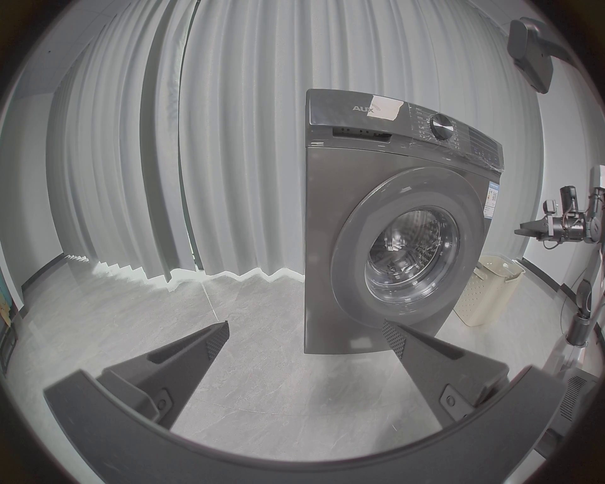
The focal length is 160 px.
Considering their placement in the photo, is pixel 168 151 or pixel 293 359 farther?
pixel 168 151

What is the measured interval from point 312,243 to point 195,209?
84.6cm

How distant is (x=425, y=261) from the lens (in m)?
0.49

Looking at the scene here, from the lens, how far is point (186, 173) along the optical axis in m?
0.77

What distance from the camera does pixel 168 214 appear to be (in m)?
0.85

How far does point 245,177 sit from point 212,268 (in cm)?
65.2

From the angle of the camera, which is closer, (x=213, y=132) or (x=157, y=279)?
(x=213, y=132)

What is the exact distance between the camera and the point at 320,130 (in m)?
0.27

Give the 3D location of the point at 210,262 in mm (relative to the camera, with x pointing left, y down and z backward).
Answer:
(617, 138, -1019)

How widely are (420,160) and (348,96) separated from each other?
19.8 centimetres

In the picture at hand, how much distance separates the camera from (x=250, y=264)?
1.07m

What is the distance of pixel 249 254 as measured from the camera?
1048mm

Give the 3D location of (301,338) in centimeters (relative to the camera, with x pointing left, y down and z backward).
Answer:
(0.4, 43.3, -66.5)

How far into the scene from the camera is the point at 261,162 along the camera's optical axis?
77.9cm

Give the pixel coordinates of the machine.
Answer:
(404,233)

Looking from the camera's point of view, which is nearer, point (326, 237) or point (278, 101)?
point (326, 237)

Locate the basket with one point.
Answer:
[488, 286]

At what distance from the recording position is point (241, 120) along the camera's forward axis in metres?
0.70

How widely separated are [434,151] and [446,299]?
49.9 cm
